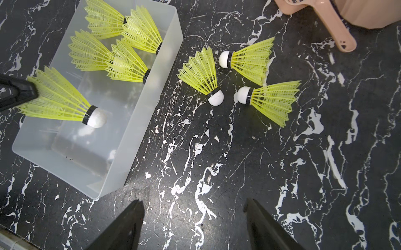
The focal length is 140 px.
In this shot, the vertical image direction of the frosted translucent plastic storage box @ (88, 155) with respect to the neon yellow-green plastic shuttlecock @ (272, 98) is down.
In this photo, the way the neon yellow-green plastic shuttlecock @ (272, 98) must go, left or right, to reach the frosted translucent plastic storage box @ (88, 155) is left.
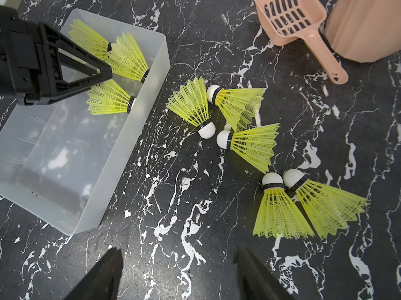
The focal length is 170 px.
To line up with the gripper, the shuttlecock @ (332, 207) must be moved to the left in this image.
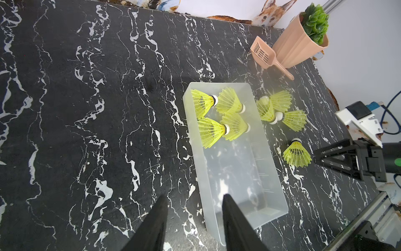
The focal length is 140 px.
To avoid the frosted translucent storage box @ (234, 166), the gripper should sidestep left.
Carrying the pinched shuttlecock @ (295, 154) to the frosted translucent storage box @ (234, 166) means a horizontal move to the left in the frame.
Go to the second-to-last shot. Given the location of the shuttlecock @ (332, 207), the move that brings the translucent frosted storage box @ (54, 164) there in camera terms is 39.0 cm right, 4.3 cm down and 9.4 cm back.
